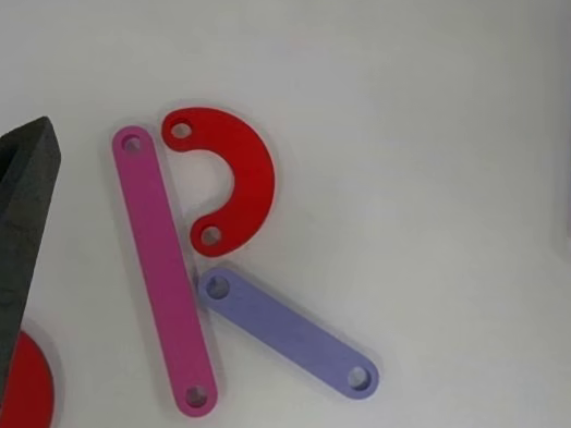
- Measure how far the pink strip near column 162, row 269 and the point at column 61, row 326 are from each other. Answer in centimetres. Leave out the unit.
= 4.9
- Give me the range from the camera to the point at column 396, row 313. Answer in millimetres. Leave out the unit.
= 315
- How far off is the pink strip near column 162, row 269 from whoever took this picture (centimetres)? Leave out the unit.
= 30.5
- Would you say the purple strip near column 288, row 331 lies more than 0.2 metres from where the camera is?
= yes
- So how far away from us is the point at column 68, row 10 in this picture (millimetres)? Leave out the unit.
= 333
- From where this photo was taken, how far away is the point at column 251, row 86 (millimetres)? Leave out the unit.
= 333
